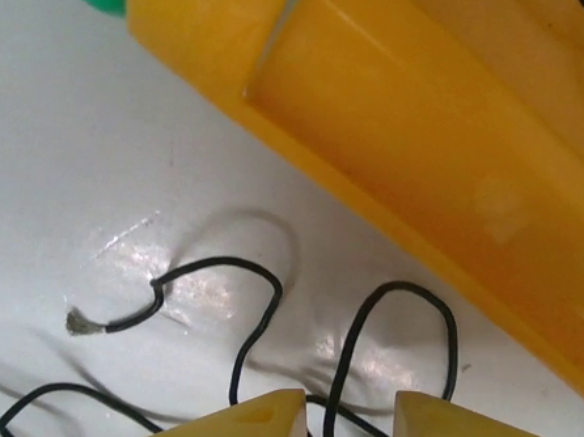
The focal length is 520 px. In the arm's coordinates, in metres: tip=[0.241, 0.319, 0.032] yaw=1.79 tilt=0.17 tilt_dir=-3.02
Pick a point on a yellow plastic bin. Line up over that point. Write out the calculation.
Yellow plastic bin: at (435, 77)
Spot straight below the gripper: (350, 369)
Gap right in the image ~ 0.006 m
Gap up in the image ~ 0.059 m
Image right, in the arm's axes = (cos(yaw), sin(yaw)) = (cos(1.79), sin(1.79)) = (-0.217, 0.976)
Image up, in the arm's axes = (-sin(yaw), cos(yaw)) = (-0.976, -0.217)
Move = gap right * image right + gap up * image up = 0.006 * (-0.217, 0.976) + 0.059 * (-0.976, -0.217) = (-0.059, -0.007) m
Target = tip + move = (0.241, 0.319) + (-0.059, -0.007) = (0.182, 0.312) m
Length of the move = sqrt((-0.059)**2 + (-0.007)**2) = 0.059 m
Lined up already (within 0.02 m)? 0.059 >= 0.02, so no
